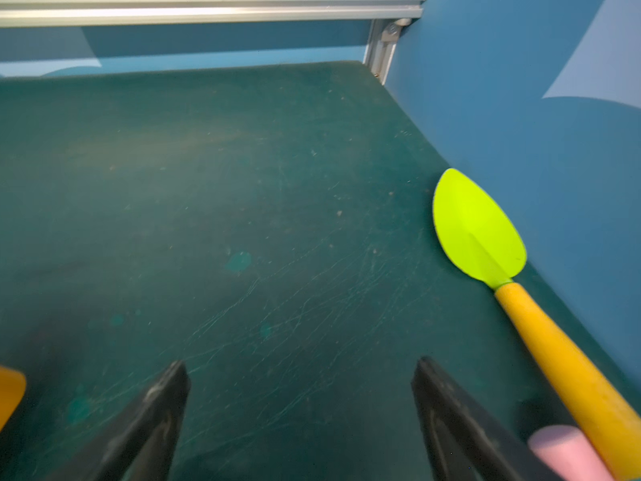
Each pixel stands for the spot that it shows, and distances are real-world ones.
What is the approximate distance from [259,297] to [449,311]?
0.14m

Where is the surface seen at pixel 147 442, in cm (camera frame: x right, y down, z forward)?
(-5.1, 5.6, 7.7)

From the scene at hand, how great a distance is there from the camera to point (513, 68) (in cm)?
28.0

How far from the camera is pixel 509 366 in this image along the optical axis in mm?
197

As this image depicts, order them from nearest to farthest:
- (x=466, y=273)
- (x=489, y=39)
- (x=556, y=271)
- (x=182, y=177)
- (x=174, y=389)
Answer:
1. (x=174, y=389)
2. (x=466, y=273)
3. (x=182, y=177)
4. (x=556, y=271)
5. (x=489, y=39)

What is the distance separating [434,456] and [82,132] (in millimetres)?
386

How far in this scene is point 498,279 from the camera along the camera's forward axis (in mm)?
229

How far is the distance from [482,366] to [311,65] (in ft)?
1.41

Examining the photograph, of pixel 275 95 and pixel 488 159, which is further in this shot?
pixel 275 95

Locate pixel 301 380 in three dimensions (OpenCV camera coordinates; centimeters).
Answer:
(-1.2, 8.0, 17.1)

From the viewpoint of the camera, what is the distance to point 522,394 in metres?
0.19

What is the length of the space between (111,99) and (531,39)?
45.9 cm

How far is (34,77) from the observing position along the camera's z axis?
0.31 meters

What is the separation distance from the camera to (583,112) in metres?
0.23

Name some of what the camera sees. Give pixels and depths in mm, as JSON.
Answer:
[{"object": "pink cylinder", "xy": [563, 455], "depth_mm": 156}, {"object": "yellow handle", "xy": [572, 367], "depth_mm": 177}]

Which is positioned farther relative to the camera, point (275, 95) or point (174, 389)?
point (275, 95)

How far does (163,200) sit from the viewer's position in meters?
0.23

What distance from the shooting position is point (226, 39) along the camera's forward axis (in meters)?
0.38
